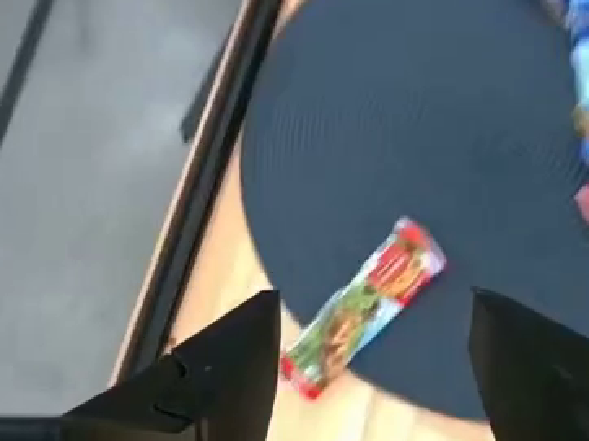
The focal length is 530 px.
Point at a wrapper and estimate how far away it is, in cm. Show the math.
Pixel: (363, 306)
Endpoints: (340, 291), (382, 328)
Apparent span = sqrt((382 - 340)^2 + (328 - 291)^2) = 56 px
Physical span: about 3.6 cm
Distance = focal length * physical span / apparent span = 530 * 3.6 / 56 = 34.1 cm
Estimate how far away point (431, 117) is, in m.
0.376
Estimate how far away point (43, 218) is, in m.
1.575
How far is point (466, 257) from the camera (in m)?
0.351
